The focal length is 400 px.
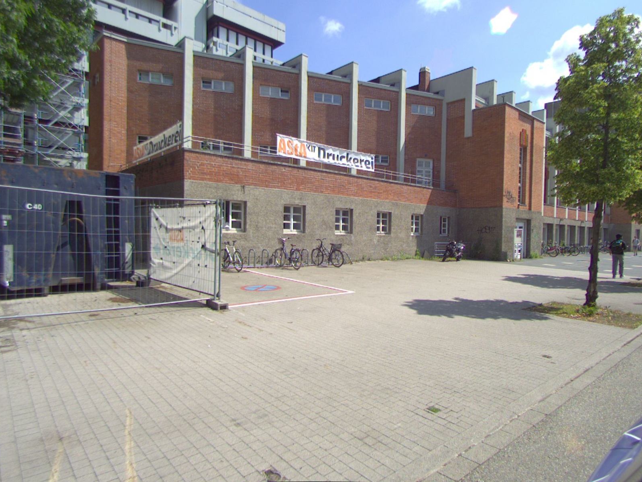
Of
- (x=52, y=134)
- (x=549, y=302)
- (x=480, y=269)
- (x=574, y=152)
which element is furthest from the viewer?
(x=52, y=134)

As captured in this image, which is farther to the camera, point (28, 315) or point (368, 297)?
point (368, 297)

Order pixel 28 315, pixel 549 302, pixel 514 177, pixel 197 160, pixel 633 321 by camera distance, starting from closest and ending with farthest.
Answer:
pixel 28 315
pixel 633 321
pixel 549 302
pixel 197 160
pixel 514 177

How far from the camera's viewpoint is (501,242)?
77.3ft

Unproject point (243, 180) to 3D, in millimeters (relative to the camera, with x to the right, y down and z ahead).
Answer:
(-2962, -2204, 15145)

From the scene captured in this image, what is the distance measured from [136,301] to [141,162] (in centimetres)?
1087

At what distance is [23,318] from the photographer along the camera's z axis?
6393 mm

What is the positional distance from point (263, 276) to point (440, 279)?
5712 millimetres

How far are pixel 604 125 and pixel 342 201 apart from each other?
446 inches

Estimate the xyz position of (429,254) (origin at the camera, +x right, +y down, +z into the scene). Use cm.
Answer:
(629, 77, 2331)

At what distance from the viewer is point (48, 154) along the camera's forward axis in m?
33.4

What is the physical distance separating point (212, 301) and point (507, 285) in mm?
8918

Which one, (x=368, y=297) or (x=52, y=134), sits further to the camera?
(x=52, y=134)

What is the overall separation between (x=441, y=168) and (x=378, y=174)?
450cm

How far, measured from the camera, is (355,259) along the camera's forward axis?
1931 centimetres

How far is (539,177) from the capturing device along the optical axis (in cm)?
2670

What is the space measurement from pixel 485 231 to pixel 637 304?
49.3 ft

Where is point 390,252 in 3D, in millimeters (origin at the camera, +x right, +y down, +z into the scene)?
(3668, 559, 21108)

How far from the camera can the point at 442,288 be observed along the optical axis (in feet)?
35.8

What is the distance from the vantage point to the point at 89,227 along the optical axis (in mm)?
8794

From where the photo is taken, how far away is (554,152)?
9.19 m

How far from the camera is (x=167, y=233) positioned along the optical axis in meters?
9.36

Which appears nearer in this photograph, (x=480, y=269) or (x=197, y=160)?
(x=197, y=160)
